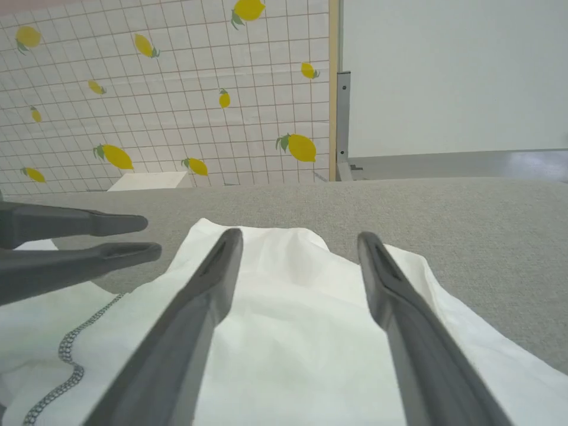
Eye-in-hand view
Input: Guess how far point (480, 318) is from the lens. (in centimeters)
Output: 19.6 cm
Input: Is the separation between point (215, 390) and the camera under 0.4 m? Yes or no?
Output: yes
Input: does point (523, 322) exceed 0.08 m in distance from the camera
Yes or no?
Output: yes
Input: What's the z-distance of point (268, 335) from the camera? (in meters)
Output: 0.184 m
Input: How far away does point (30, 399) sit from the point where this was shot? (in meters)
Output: 0.168 m
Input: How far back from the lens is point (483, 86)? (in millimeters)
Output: 885 mm
